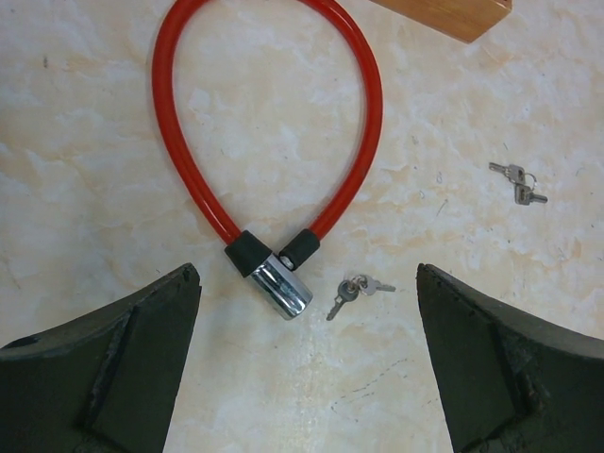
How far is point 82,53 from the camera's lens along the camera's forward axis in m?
0.226

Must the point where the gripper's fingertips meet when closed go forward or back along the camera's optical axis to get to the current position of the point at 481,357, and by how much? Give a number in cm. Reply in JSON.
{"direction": "back", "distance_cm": 5.6}

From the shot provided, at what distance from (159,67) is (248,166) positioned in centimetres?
8.3

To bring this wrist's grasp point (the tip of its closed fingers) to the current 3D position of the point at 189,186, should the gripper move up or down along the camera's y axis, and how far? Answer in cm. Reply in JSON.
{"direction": "up", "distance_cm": 4.4}

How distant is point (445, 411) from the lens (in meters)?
0.120

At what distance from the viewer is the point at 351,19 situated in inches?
11.48

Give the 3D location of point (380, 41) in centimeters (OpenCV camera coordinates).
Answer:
(6.3, -15.8, 31.2)

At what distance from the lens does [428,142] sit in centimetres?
31.4

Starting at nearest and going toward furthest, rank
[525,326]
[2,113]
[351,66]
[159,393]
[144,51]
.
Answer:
1. [525,326]
2. [159,393]
3. [2,113]
4. [144,51]
5. [351,66]

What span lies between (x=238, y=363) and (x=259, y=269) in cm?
6.3

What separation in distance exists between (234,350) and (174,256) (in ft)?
0.229

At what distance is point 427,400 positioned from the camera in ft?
0.902

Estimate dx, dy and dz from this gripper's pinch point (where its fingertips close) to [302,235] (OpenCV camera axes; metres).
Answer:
(-0.004, -0.014, 0.097)

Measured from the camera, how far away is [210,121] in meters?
0.248

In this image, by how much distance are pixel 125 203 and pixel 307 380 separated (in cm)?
16.2

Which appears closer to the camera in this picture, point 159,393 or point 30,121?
point 159,393

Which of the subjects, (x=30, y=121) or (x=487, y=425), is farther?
(x=30, y=121)

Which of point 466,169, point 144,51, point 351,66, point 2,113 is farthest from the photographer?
point 466,169

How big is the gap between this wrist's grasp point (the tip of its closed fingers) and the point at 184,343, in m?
0.053

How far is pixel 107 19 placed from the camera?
0.234 m

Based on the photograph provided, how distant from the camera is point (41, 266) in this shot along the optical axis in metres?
0.201

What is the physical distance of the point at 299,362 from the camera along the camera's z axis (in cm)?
24.5

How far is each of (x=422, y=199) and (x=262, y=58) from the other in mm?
165

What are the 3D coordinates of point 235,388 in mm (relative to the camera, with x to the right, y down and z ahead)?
(-44, 100, 228)

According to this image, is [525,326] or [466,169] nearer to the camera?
[525,326]

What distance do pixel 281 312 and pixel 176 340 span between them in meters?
0.110

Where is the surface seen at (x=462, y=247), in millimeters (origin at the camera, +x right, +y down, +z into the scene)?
(131, 17, 309)
